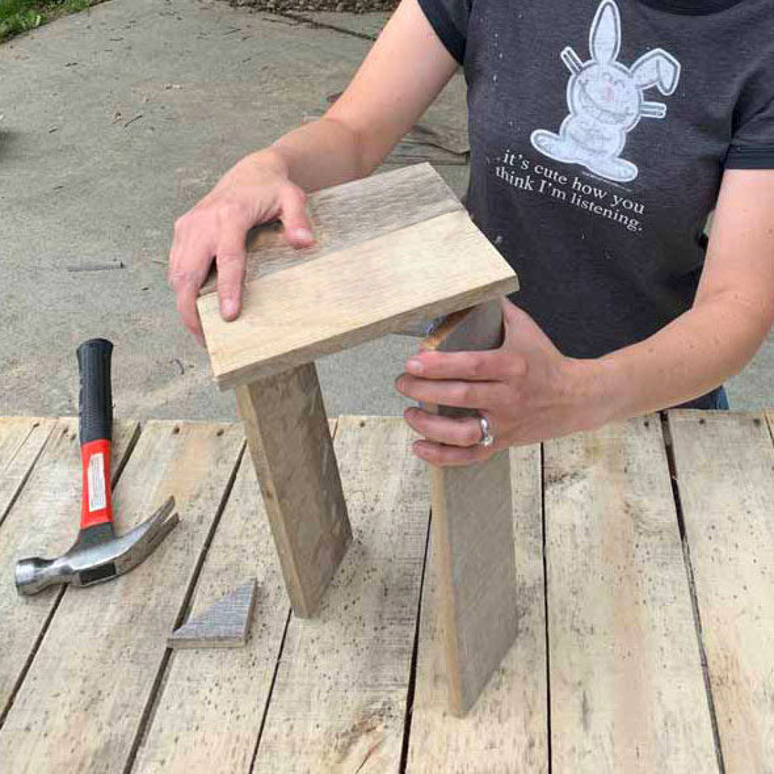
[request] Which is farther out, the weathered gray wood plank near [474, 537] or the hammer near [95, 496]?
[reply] hammer
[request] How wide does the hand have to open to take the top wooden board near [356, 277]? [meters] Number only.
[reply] 0.096
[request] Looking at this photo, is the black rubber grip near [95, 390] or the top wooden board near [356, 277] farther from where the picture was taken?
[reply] black rubber grip
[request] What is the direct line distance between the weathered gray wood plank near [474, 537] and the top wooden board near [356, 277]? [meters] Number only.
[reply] 0.198
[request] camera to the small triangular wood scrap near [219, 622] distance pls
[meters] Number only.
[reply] 1.064
